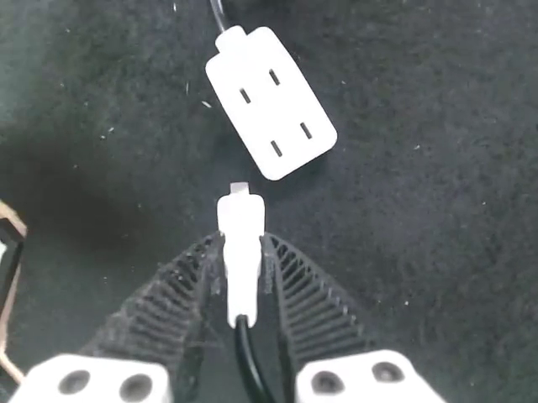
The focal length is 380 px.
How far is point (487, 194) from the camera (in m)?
0.155
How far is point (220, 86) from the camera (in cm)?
13.6
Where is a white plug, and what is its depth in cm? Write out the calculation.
Location: (241, 220)
Opposite edges: (224, 255), (261, 255)
Span in the image = 261 - 224 = 37 px
True span: about 1.2 cm
Depth = focal length * true span / span in the image = 380 * 1.2 / 37 = 12.3 cm
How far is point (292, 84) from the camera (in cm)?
13.5
